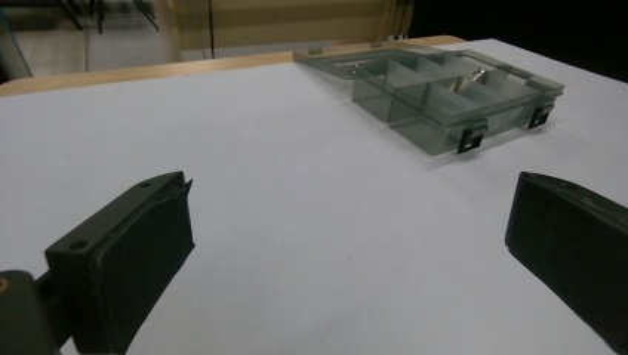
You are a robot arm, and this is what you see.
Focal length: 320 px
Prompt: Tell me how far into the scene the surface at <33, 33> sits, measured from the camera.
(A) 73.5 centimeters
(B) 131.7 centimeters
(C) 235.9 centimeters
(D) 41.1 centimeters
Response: C

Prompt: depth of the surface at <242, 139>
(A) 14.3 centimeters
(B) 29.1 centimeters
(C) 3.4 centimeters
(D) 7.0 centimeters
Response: B

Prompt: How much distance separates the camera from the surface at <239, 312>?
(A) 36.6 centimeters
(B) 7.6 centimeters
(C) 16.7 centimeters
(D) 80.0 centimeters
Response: C

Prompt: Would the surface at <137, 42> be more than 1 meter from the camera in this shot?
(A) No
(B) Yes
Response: B

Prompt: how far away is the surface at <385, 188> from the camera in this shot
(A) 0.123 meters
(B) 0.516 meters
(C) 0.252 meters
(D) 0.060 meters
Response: C

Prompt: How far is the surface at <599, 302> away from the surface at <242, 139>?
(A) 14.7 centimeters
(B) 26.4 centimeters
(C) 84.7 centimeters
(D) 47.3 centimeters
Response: B

